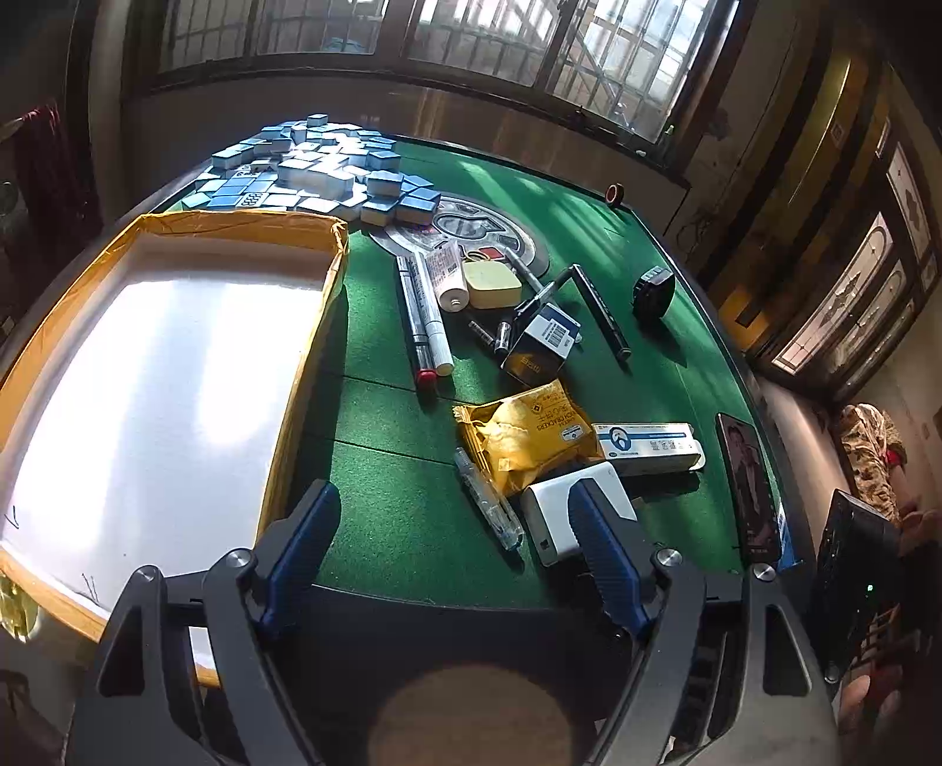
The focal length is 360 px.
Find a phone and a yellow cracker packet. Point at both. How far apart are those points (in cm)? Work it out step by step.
Phone: pixel (750, 488), depth ≈ 26.4 cm
Yellow cracker packet: pixel (518, 437), depth ≈ 21.4 cm
Gap in the image plane ≈ 26.4 cm
Depth gap = 26.4 - 21.4 = 5.0 cm
Distance = √(gap in the image plane² + depth gap²) = √(26.4² + 5.0²) = 26.9 cm
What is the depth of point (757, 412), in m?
0.36
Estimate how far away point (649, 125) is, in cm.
111.2
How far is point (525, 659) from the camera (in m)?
0.15
